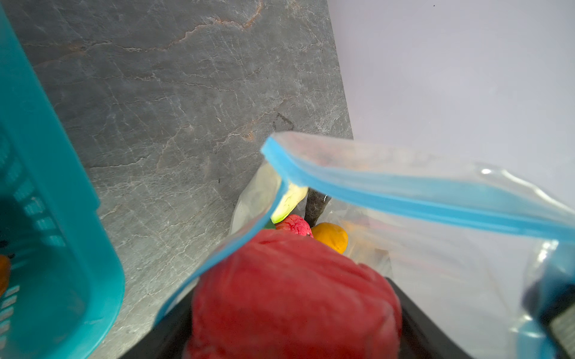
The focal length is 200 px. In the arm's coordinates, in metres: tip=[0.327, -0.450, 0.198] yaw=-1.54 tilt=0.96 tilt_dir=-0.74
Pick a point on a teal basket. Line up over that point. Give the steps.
Teal basket: pixel (60, 302)
Where the gripper would land: (173, 247)
Error right in the picture ~ -0.075 m
Error up in the picture ~ -0.010 m
Picture right, in the arm's axes = (cos(yaw), sin(yaw)) = (cos(-1.54), sin(-1.54)) = (0.031, -1.000)
Picture up, in the arm's axes = (-sin(yaw), cos(yaw)) = (1.000, 0.031)
Move = error right * picture right + error up * picture up = -0.075 * (0.031, -1.000) + (-0.010) * (1.000, 0.031) = (-0.012, 0.075) m
Target = tip + move = (0.327, -0.450) + (-0.012, 0.075) = (0.315, -0.375) m
Distance to move = sqrt((-0.012)**2 + 0.075**2) = 0.076 m
Lined up to begin with (within 0.02 m)? 0.076 >= 0.02, so no
